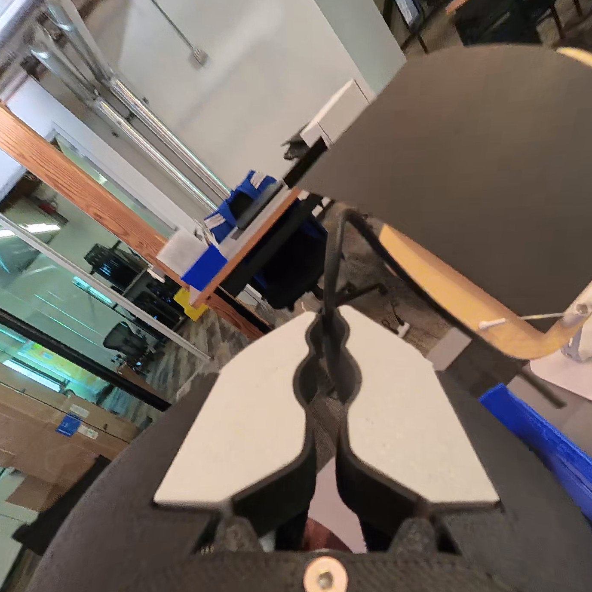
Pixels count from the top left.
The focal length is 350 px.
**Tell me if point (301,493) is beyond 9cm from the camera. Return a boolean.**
false

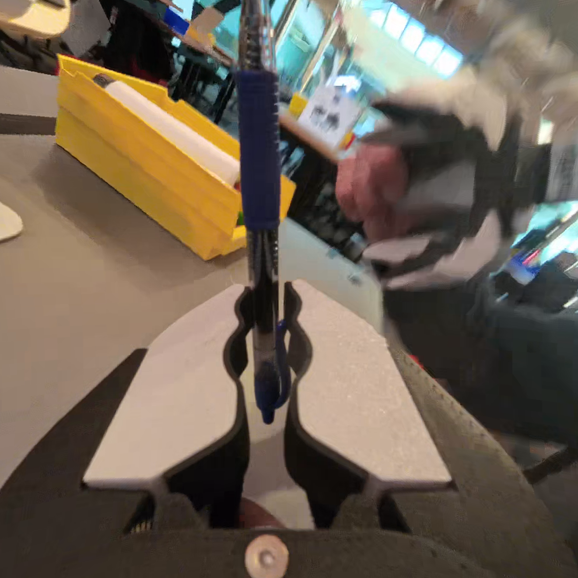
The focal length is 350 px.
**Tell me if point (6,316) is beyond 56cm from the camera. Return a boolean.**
false

